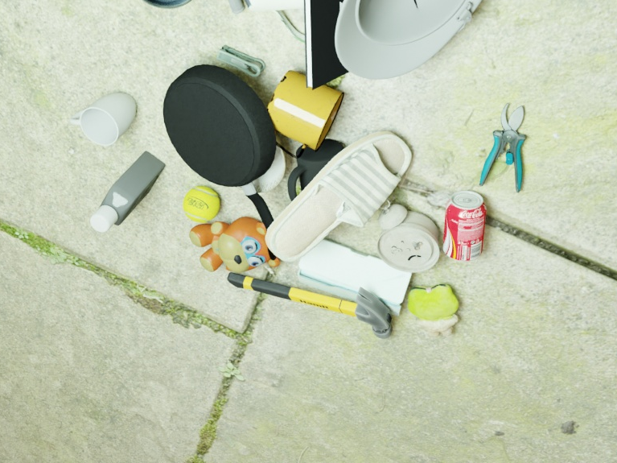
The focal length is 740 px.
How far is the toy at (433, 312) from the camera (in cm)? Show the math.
Opposite edges: (406, 307), (459, 307)
Physical span ≈ 9.3 cm
Apparent span = 459 − 406 = 53 px
Depth = focal length × physical span / apparent span = 740 × 9.3 / 53 = 129.8 cm
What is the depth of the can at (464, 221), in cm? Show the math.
Opposite edges: (468, 190), (460, 260)
Physical span ≈ 11.3 cm
Apparent span = √((468 − 460)² + (260 − 190)²) = 70 px
Depth = focal length × physical span / apparent span = 740 × 11.3 / 70 = 119.5 cm
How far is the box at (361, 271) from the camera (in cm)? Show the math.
Opposite edges: (301, 258), (405, 296)
Physical span ≈ 20.1 cm
Apparent span = √((405 − 301)² + (296 − 258)²) = 111 px
Depth = focal length × physical span / apparent span = 740 × 20.1 / 111 = 134.0 cm
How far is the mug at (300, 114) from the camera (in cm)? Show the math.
Opposite edges: (273, 94), (332, 123)
Physical span ≈ 10.2 cm
Apparent span = √((332 − 273)² + (123 − 94)²) = 66 px
Depth = focal length × physical span / apparent span = 740 × 10.2 / 66 = 114.4 cm
